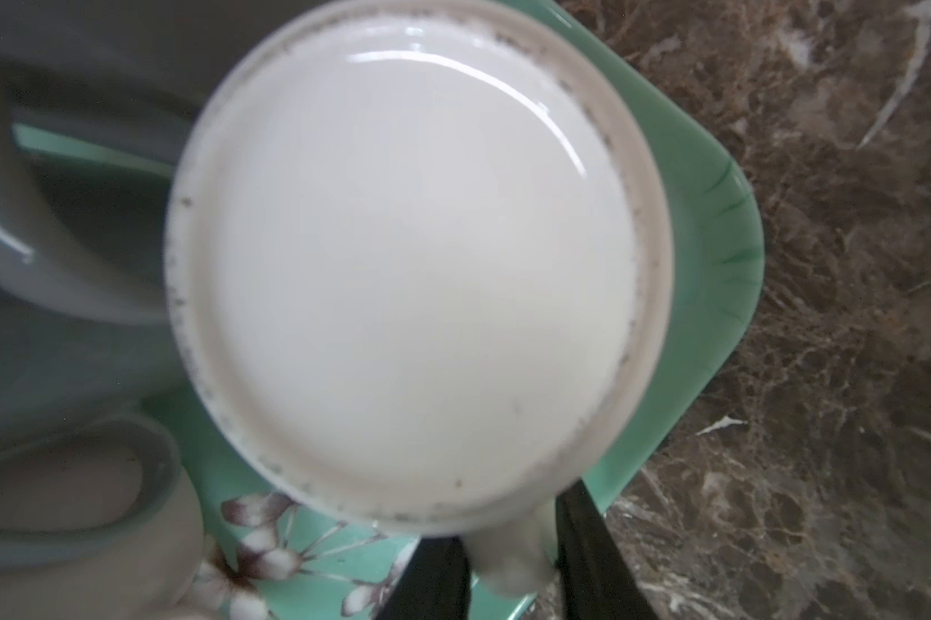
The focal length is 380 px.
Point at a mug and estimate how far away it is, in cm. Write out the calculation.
Pixel: (420, 239)
Endpoints: (183, 155), (653, 368)
Span in pixels = √((653 − 183)² + (368 − 155)²) = 516 px
Physical span ≈ 7.5 cm
Distance = focal length × physical span ÷ span in pixels = 380 × 7.5 ÷ 516 = 5.5 cm
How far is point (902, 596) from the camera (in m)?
0.140
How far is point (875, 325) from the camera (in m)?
0.136
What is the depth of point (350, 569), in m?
0.145
